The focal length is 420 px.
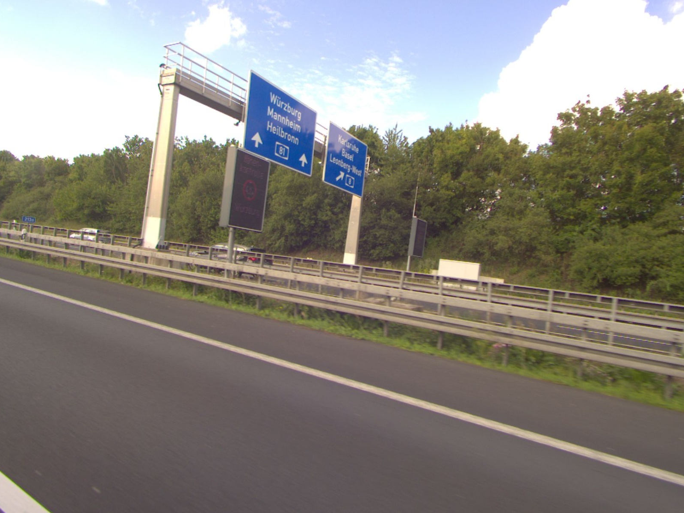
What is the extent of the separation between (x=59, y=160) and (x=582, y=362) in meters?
83.8

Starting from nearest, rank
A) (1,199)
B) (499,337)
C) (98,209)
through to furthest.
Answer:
(499,337)
(98,209)
(1,199)

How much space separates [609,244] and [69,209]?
58.9 meters

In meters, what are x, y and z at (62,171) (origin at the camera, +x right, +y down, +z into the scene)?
(-47.32, -13.85, 70.56)

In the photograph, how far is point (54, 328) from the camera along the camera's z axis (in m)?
6.37

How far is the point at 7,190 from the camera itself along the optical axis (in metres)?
72.5

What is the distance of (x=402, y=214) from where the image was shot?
33995mm

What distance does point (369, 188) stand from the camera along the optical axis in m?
33.2

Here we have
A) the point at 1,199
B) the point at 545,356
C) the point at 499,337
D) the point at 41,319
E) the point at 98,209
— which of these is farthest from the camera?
the point at 1,199

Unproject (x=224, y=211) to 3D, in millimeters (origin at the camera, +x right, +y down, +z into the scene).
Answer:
(-3789, -1389, 13527)

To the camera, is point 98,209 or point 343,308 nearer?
point 343,308

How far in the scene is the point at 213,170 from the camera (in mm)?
48180

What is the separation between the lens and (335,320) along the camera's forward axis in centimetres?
1090

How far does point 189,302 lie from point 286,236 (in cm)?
2618

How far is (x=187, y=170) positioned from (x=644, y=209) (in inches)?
1660

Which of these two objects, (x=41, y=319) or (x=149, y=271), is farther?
(x=149, y=271)

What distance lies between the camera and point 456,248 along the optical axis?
32.3 metres

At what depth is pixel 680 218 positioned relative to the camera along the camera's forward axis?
2518cm

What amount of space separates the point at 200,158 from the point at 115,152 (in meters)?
16.7

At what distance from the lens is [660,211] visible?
26.9 meters

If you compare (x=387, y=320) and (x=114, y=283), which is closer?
(x=387, y=320)

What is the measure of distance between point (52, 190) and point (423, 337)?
73084mm

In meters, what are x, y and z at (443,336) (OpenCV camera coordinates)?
(2.24, 1.71, 9.38)
